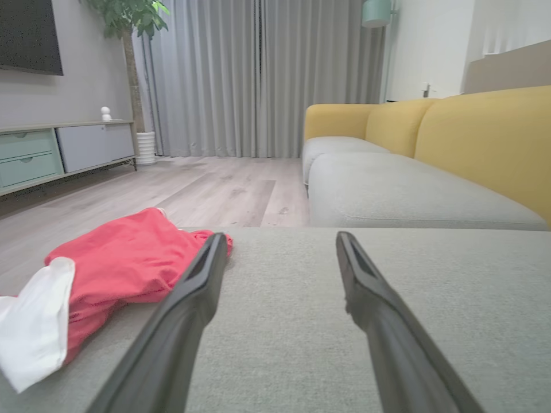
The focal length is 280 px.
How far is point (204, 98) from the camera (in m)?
3.64
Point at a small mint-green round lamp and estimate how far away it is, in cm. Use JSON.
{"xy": [380, 18], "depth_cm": 277.2}
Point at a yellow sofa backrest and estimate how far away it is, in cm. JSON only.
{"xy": [546, 142], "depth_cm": 75.5}
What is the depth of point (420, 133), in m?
1.60
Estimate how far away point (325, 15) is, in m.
3.28
